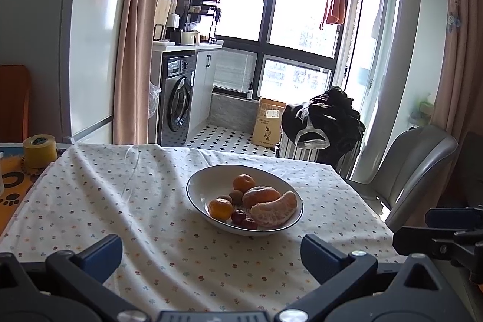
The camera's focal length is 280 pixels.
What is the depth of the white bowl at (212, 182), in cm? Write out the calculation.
Actual size ≈ 20.5 cm
Edge pixels: (186, 187), (301, 214)
Size in pixels = √((301 − 186)² + (214 − 187)²) = 118 px
Distance = focal length × actual size / size in pixels = 280 × 20.5 / 118 = 48.6 cm
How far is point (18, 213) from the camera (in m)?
0.372
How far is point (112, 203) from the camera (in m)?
0.440
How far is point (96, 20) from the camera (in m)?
0.956
